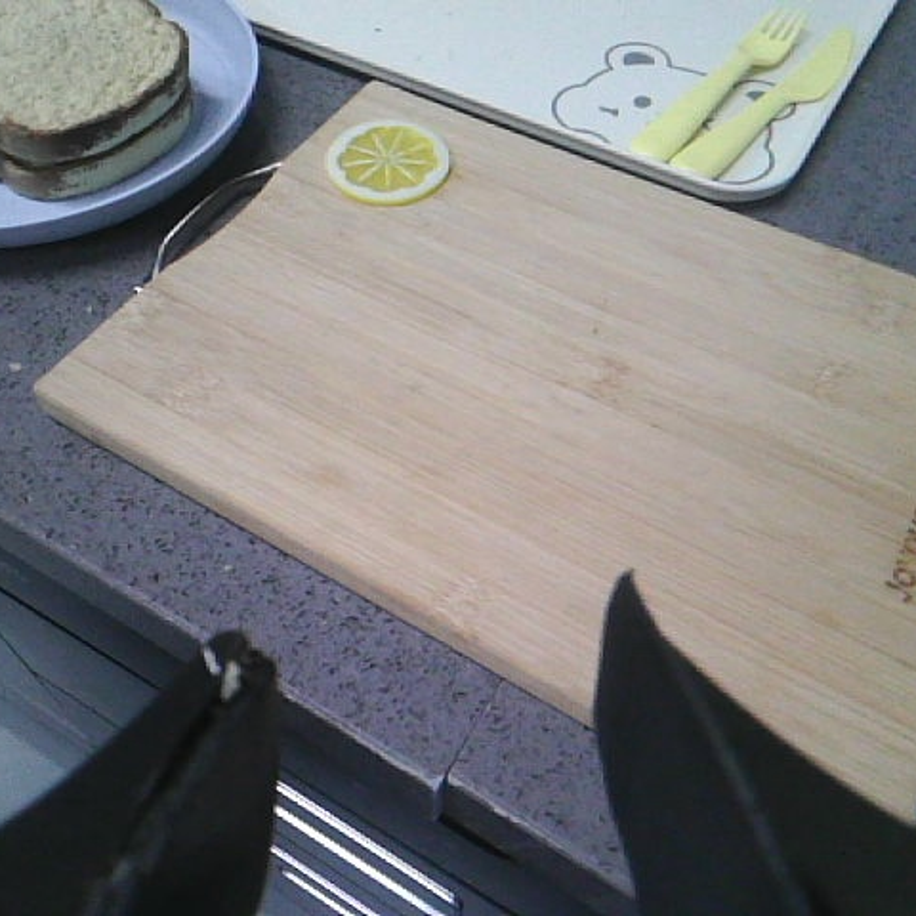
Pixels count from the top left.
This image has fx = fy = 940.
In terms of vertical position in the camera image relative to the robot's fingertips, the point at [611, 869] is further down.
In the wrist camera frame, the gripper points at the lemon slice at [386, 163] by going up.
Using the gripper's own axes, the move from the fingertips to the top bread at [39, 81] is 6.7 inches left, 2.8 inches up and 13.7 inches forward.
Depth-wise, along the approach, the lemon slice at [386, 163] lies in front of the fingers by 13.8 inches.
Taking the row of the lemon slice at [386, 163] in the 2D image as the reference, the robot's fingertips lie below it.
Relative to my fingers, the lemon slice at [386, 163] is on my left.
